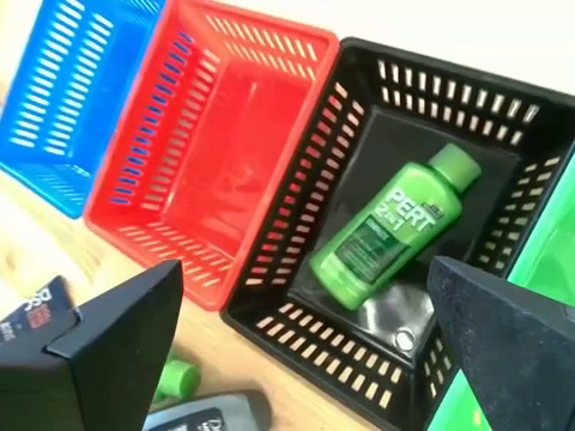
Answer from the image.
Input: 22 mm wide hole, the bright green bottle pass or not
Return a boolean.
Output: False
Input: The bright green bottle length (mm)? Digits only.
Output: 97
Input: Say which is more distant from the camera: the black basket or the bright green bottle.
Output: bright green bottle
